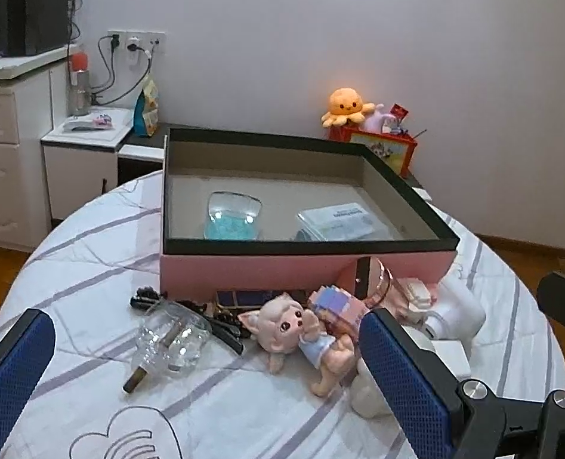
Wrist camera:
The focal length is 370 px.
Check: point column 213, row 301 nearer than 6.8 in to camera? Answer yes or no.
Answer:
No.
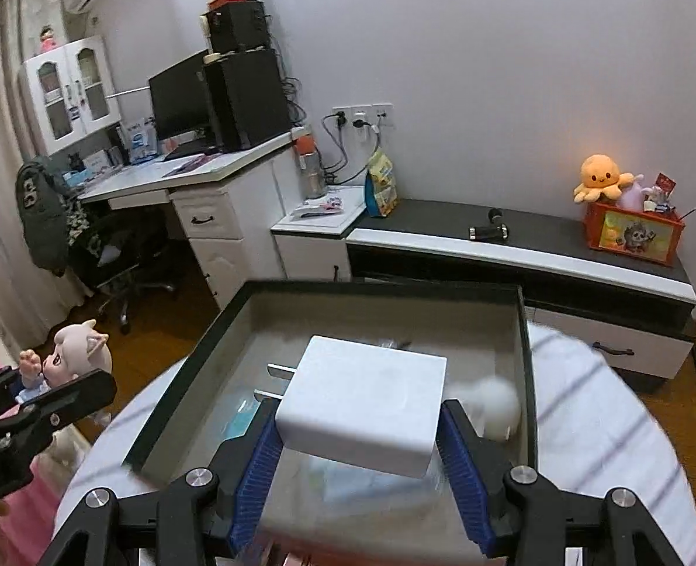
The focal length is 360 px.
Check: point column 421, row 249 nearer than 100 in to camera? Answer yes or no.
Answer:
Yes.
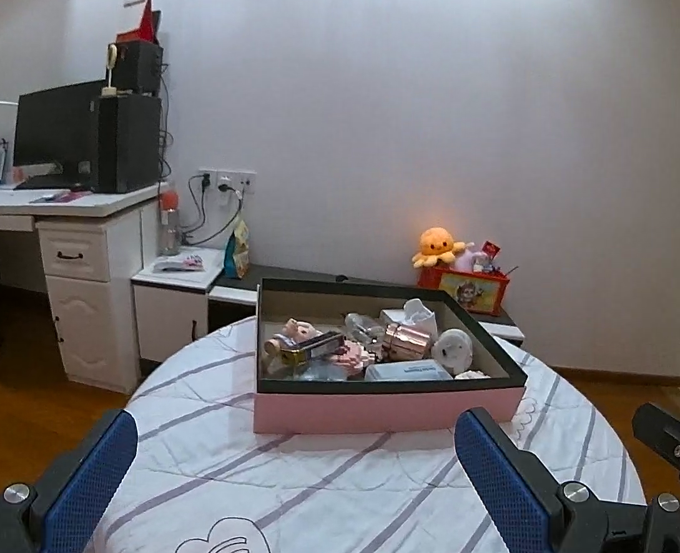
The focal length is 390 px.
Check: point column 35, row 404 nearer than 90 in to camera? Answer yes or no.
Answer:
Yes.
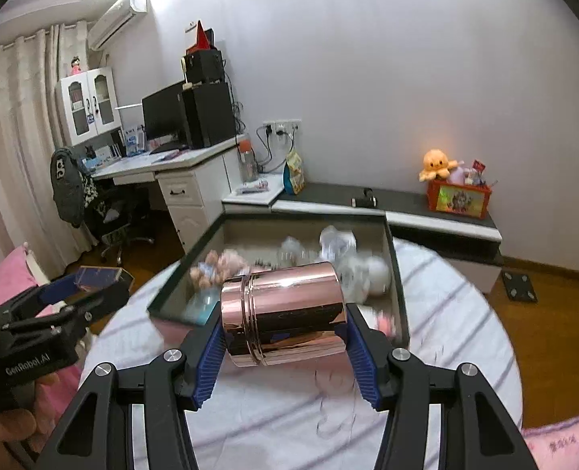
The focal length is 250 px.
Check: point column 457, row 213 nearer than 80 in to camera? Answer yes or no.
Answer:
Yes.
